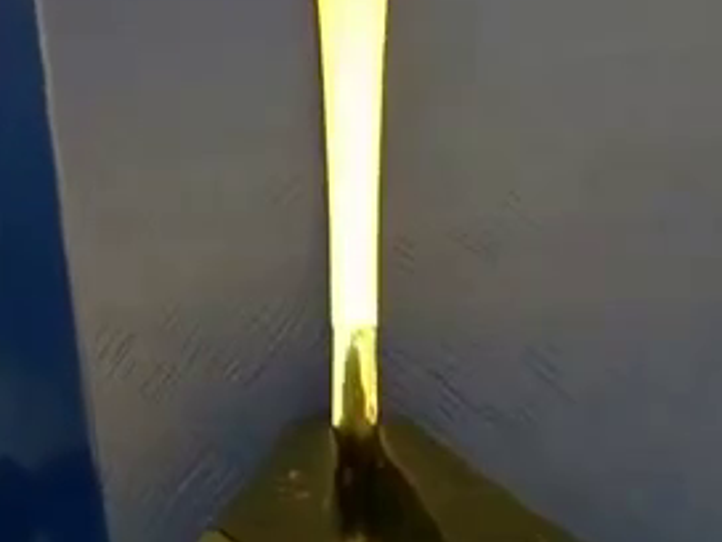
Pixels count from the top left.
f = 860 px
- What's the range from the camera to the point at (x=471, y=322)? I need it in millimetres.
= 111
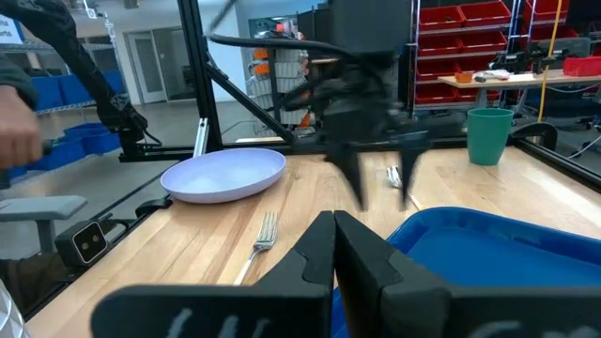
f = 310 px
- What's the range from the camera to the point at (x=214, y=246)? I need it in millimetres.
= 394
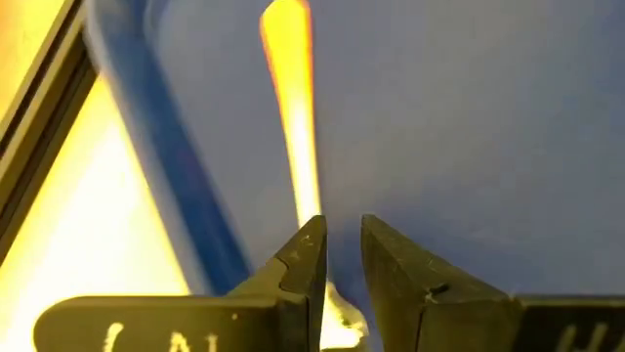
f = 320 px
- What's the range from the camera to the point at (x=354, y=318)? I need it in millimetres.
= 123
